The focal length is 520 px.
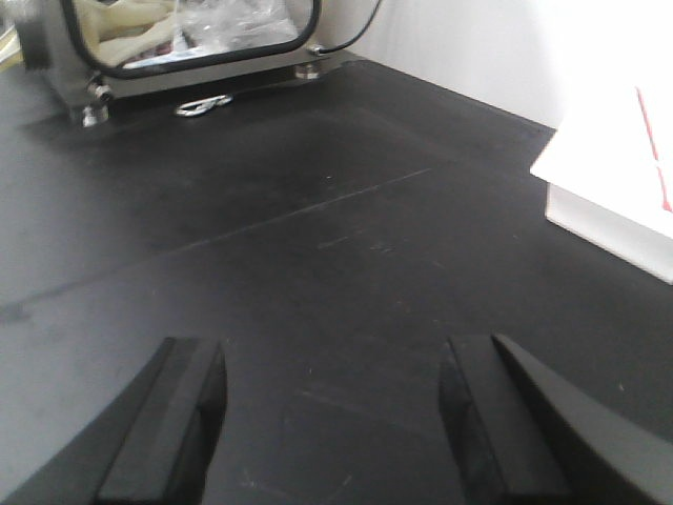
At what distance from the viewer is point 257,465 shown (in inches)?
11.56

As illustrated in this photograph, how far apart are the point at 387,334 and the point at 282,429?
108 millimetres

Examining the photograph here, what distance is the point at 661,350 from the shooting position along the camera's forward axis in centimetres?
36.7

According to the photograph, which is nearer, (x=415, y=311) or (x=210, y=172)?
(x=415, y=311)

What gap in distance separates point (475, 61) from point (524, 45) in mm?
90

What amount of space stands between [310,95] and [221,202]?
0.359 m

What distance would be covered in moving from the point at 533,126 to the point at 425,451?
21.72 inches

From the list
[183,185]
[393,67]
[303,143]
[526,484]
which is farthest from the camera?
[393,67]

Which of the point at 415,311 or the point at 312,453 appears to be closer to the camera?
the point at 312,453

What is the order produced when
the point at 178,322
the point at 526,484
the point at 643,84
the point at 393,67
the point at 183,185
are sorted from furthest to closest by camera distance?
1. the point at 393,67
2. the point at 183,185
3. the point at 643,84
4. the point at 178,322
5. the point at 526,484

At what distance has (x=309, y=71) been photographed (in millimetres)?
909

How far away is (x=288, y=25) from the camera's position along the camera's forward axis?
0.852m

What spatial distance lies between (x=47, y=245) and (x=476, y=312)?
38.6 centimetres

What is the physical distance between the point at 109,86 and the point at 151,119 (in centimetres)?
6.7

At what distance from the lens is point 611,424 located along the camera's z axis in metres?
0.079

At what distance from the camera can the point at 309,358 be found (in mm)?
362

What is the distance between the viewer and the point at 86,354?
367 mm

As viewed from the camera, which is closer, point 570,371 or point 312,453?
point 312,453

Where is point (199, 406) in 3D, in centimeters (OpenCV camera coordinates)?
(-2.4, 3.0, 9.1)

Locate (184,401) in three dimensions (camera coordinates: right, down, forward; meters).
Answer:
(-0.026, 0.028, 0.090)

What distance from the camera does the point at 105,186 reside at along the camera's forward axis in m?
0.578

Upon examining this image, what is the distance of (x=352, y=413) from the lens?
32.3 cm

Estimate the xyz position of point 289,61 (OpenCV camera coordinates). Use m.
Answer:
(-0.078, -0.296, 0.873)
